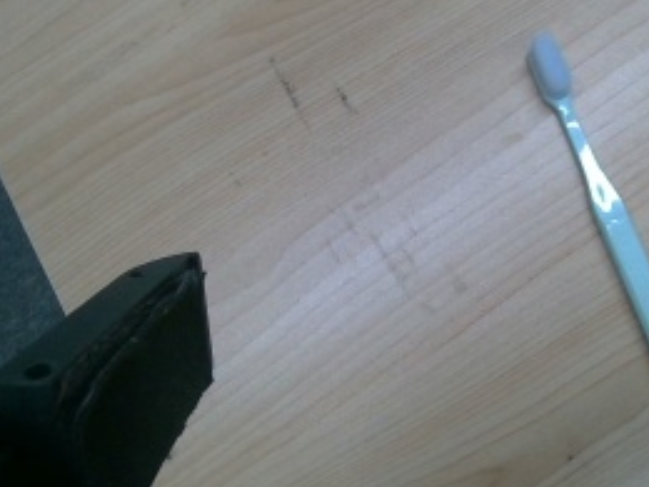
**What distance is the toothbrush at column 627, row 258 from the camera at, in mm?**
202 millimeters

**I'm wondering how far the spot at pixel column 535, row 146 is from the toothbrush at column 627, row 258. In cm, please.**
6 centimeters

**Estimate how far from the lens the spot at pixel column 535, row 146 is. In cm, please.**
22 centimeters

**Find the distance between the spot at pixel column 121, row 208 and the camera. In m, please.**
0.28 meters

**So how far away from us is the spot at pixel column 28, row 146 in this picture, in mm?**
298 millimeters

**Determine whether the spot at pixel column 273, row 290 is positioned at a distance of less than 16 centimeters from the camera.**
no

